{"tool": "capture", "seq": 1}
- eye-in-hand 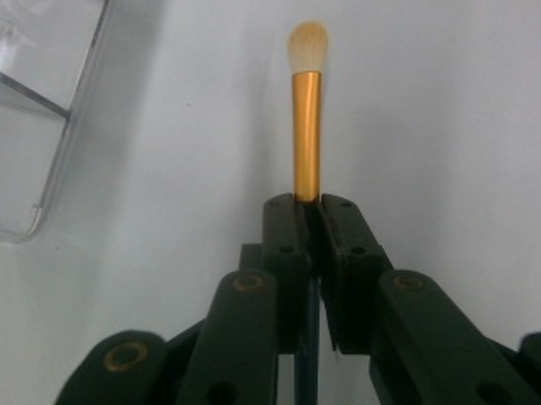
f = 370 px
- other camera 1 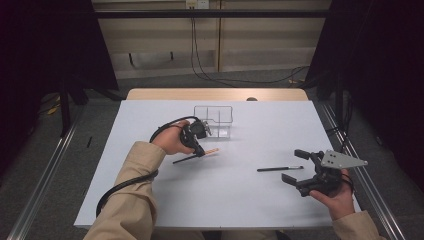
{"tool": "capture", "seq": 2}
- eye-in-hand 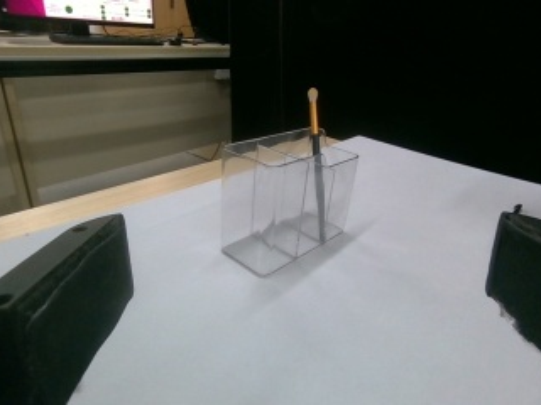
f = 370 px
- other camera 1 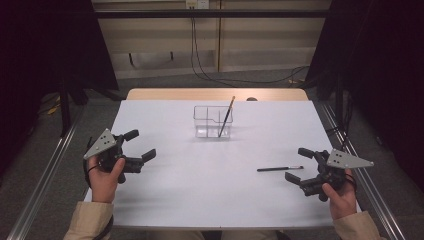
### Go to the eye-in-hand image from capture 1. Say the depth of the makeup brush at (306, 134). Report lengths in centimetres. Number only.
9

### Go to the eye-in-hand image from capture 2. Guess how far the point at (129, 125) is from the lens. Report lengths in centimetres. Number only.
158

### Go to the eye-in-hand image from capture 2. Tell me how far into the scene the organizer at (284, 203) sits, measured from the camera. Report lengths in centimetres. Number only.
29

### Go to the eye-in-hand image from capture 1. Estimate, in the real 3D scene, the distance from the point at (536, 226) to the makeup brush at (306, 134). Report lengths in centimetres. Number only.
9

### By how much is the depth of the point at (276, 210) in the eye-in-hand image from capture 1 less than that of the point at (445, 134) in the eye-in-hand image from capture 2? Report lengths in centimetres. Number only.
110

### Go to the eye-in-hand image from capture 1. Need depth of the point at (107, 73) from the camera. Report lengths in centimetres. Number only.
12

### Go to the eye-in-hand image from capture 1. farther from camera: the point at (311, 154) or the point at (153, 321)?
point at (153, 321)

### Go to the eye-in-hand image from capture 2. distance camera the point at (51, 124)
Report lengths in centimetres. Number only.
134

